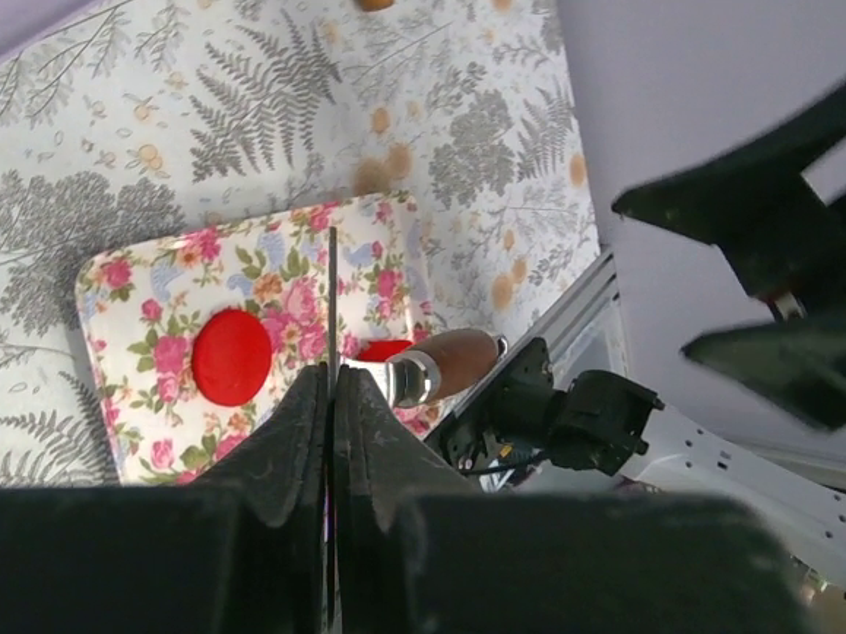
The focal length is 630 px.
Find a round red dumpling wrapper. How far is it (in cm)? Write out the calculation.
Position in the image: (231, 349)
Edges: (232, 310), (232, 405)
Apparent span = 405 - 310 = 95 px
Real span ≈ 6.4 cm
Distance = focal length · real span / apparent span = 630 · 6.4 / 95 = 42.4 cm
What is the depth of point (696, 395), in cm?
86.3
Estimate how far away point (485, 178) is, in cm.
63.0
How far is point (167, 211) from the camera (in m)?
0.39
